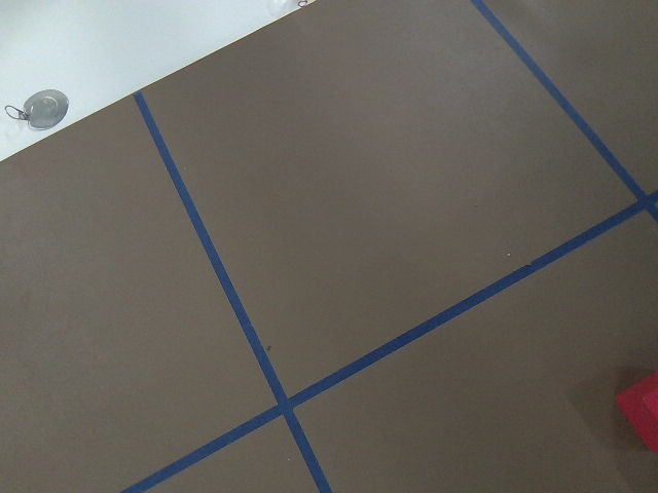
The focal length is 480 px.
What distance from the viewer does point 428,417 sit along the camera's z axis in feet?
1.42

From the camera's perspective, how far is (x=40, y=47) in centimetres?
66.6

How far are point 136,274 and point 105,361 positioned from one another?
0.09 meters

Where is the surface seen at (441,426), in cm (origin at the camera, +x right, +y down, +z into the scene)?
(10.1, 16.1, 43.0)

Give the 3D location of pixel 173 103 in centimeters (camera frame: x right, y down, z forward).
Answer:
(-18.3, -17.1, 56.0)

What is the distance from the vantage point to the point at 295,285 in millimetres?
481

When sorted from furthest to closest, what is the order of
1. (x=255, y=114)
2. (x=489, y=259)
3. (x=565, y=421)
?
(x=255, y=114)
(x=489, y=259)
(x=565, y=421)

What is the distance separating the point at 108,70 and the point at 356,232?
0.42m

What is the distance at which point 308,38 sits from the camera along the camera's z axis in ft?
1.86

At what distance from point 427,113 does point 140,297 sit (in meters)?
0.36

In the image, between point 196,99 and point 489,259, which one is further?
point 196,99

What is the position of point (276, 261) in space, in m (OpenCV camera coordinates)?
(-0.055, 0.013, 0.491)

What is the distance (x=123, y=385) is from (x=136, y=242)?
0.484 ft

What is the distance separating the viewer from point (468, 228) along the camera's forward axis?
1.577ft

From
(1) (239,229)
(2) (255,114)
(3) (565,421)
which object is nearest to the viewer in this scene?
(3) (565,421)

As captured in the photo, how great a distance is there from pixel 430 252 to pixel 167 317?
27.4cm

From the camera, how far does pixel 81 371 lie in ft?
1.56

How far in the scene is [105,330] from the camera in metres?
0.49

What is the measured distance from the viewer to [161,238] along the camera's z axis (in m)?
0.51

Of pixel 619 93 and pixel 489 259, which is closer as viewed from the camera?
pixel 489 259

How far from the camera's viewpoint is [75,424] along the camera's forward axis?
1.516 feet

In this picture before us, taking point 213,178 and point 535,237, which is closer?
point 535,237

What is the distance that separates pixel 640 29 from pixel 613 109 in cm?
11.0
